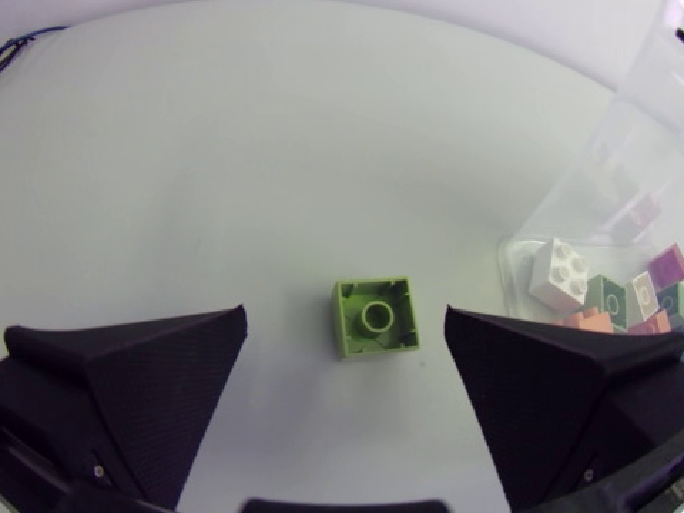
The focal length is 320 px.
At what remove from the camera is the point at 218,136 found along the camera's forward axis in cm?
18.1

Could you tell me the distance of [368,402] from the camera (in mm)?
134

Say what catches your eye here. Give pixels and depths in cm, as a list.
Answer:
- light green brick [375,317]: 13.1 cm

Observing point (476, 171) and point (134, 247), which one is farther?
point (476, 171)

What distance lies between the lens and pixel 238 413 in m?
0.124

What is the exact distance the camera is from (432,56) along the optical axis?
25.4cm

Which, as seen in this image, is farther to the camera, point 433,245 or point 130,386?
point 433,245

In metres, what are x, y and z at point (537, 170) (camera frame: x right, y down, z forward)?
(0.153, -0.065, 0.212)

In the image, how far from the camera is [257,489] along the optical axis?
0.365 feet

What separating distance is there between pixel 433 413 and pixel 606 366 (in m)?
0.111

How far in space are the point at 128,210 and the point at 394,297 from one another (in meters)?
0.150

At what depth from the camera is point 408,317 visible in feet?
0.422

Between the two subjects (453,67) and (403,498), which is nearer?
(403,498)

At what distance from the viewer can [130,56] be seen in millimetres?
208

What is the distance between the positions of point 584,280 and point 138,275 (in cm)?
24.4

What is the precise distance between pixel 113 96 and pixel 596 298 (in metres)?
0.369

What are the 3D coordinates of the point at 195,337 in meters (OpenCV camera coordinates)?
(-0.037, 0.021, 0.076)

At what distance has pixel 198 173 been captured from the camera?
0.168 metres
